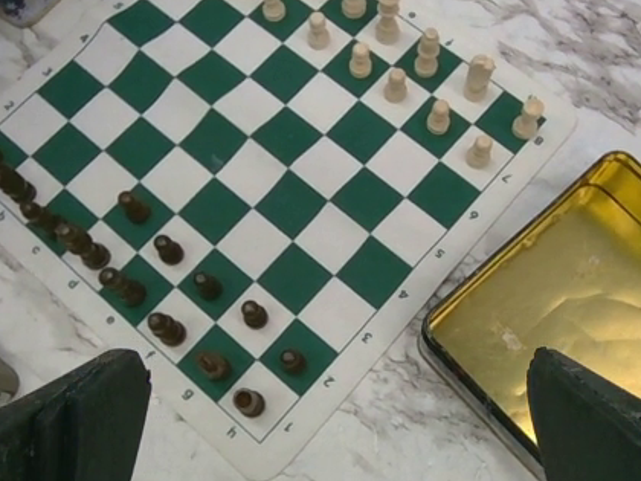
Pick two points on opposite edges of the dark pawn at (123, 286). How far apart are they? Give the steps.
True span ≈ 3.3 cm
Endpoints: (102, 269), (141, 300)
Span in the image = √((141 - 102)² + (300 - 269)²) = 50 px
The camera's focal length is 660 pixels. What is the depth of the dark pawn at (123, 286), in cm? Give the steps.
Depth = focal length × true span / span in the image = 660 × 3.3 / 50 = 43.6 cm
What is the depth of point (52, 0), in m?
0.50
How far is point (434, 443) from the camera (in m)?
0.41
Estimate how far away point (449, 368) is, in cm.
37.7
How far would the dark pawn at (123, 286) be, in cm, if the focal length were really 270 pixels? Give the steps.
Depth = focal length × true span / span in the image = 270 × 3.3 / 50 = 17.8 cm
